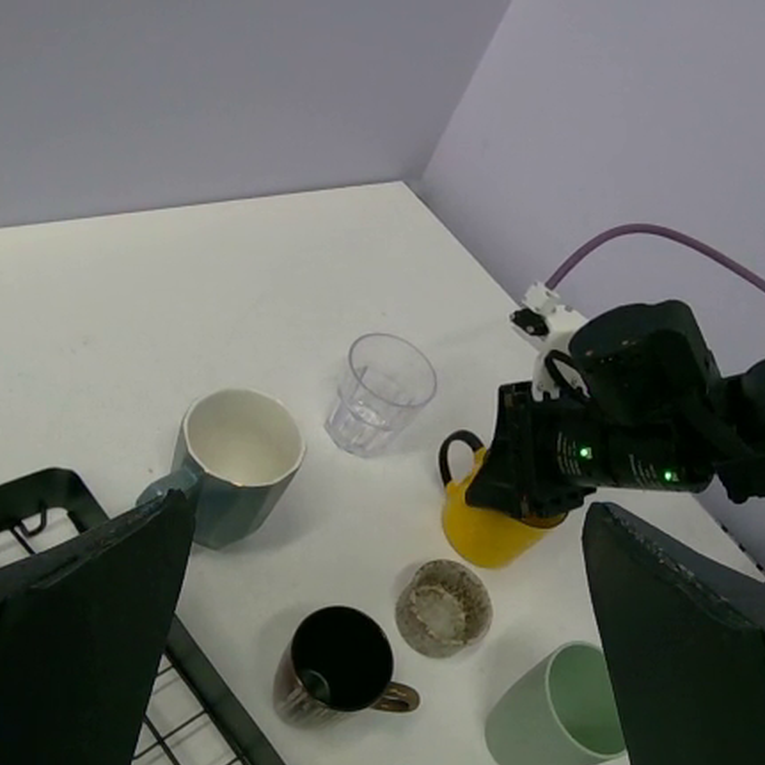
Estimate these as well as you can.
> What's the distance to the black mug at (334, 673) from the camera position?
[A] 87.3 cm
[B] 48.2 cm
B
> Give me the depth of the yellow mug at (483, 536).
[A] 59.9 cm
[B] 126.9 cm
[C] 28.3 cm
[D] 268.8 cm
A
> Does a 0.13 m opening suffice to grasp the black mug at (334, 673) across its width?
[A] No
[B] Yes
B
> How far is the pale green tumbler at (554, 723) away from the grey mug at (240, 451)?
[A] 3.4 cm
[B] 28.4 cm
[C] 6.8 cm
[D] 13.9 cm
B
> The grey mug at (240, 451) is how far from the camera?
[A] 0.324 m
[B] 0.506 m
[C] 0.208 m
B
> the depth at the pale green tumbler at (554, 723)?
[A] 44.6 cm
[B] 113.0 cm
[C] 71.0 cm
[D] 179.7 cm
A
